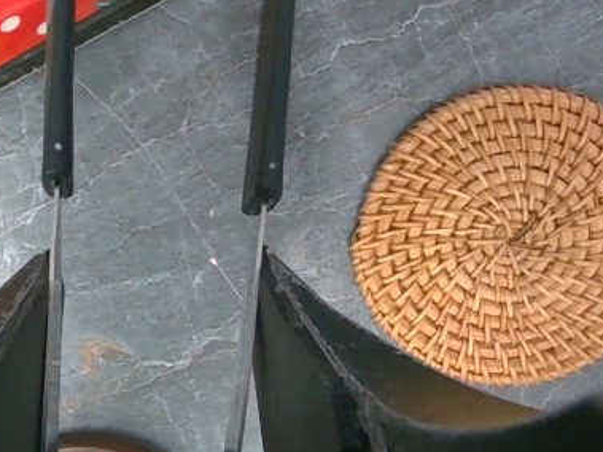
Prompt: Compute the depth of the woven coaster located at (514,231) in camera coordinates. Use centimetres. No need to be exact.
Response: around 24 centimetres

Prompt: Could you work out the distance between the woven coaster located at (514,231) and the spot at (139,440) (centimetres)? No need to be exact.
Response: around 15 centimetres

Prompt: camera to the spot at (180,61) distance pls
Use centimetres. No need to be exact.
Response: around 22 centimetres

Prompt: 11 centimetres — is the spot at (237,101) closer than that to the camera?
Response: no

